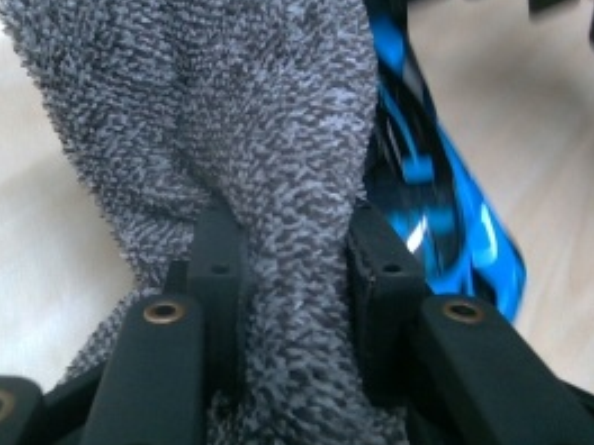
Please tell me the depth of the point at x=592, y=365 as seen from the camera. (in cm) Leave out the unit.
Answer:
19.6
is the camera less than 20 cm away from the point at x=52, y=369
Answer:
yep
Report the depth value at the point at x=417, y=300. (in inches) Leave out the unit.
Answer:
3.0
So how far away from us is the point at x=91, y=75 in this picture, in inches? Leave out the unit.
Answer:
3.6
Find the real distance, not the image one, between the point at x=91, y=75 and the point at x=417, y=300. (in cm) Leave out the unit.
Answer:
7.3
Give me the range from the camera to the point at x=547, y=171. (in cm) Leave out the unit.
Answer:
23.3
